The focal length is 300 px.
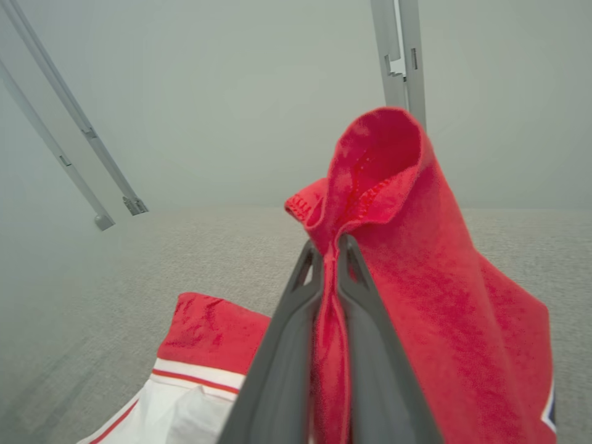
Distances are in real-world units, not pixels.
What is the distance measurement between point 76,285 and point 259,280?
0.268m

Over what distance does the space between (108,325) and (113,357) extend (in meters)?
0.052

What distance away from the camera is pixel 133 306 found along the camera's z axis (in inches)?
13.42

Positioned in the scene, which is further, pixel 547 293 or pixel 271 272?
pixel 271 272

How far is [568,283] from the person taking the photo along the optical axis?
22.2 cm

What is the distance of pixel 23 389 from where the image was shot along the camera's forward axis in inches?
11.30

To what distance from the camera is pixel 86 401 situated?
255 mm

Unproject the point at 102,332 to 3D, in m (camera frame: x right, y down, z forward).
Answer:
(-0.198, 0.113, 0.321)

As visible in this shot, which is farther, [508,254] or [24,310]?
[24,310]

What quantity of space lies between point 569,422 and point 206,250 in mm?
370

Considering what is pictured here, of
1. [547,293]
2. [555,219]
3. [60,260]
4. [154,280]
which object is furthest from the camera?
[60,260]

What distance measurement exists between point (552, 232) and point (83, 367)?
1.526 feet

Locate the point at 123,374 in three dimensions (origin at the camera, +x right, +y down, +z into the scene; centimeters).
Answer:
(-14.7, 13.0, 26.6)

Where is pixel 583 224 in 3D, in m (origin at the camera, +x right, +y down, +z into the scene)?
(0.289, 0.003, 0.279)

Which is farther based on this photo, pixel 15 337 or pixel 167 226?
pixel 167 226

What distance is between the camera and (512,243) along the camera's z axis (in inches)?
10.88

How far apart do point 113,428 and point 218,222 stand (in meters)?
0.282

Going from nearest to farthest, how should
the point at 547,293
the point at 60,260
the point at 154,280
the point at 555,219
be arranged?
the point at 547,293
the point at 555,219
the point at 154,280
the point at 60,260

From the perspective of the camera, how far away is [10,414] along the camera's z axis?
267 millimetres

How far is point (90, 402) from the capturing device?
253mm

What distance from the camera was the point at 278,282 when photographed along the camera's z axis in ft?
1.012

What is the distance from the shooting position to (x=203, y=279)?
1.136ft

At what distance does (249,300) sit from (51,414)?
7.21 inches
